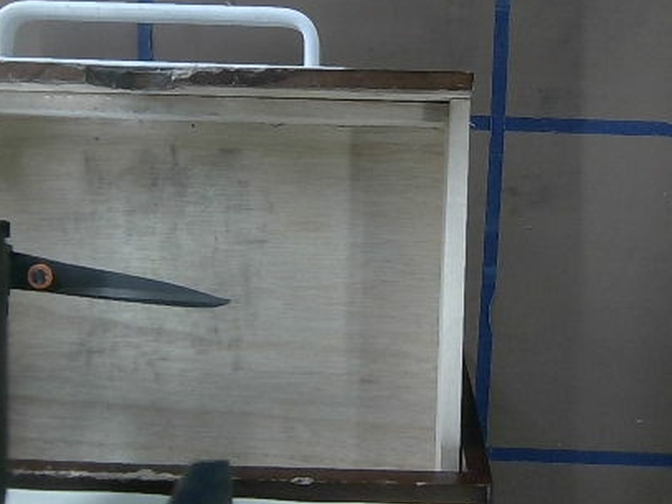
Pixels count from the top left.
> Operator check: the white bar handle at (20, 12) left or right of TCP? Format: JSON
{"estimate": "left"}
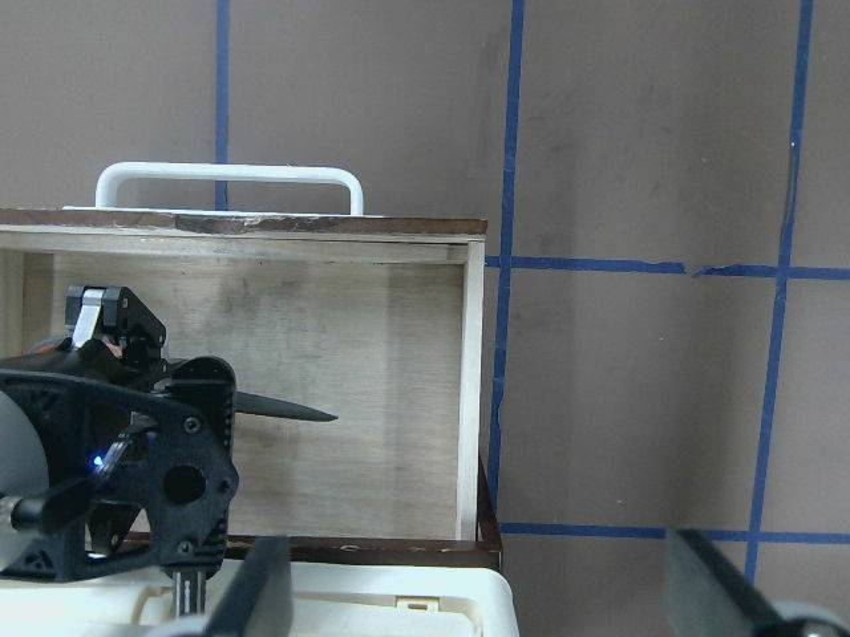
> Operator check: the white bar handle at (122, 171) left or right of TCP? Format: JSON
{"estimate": "left"}
